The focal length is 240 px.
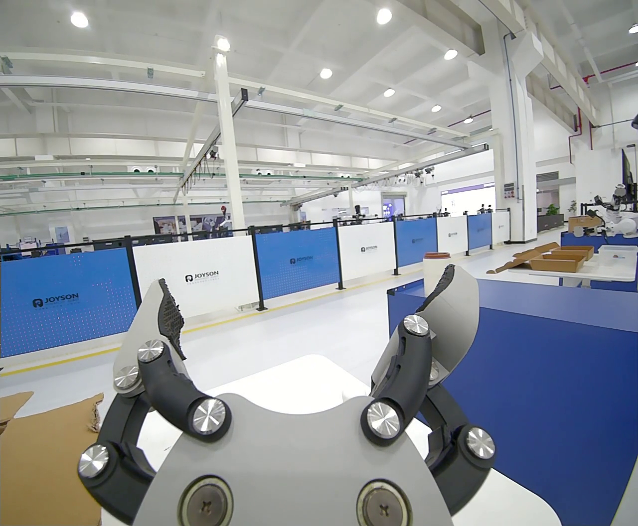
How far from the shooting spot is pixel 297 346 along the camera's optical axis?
85.28 inches

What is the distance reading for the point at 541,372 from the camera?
1.670 feet

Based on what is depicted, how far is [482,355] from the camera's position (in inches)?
24.32

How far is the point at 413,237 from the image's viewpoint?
175.13 inches

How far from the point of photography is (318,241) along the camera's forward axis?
11.339 ft

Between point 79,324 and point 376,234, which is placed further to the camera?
point 376,234

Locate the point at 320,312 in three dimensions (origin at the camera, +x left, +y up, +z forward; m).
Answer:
(-0.214, -0.683, 3.000)

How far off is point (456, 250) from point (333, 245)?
363.5cm

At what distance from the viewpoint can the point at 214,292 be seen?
2992 millimetres

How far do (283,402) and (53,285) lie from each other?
115.79 inches

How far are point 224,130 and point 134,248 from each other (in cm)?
178.7

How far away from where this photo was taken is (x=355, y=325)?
247.1 centimetres

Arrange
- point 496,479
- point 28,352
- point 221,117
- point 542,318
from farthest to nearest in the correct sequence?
point 221,117
point 28,352
point 542,318
point 496,479

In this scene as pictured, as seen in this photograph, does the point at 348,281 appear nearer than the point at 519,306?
No

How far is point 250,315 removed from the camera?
3184 millimetres

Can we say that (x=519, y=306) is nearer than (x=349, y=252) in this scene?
Yes

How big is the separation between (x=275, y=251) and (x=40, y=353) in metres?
2.594

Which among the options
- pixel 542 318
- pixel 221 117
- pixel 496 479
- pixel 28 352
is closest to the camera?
pixel 496 479

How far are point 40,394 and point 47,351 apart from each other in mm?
724

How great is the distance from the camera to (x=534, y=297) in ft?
2.121

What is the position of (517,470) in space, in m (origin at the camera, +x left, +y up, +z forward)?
(-0.582, -0.566, 0.565)

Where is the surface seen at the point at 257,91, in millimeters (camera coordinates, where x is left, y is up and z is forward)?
(752, 2824, 4029)

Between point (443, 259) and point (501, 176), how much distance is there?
33.259 feet
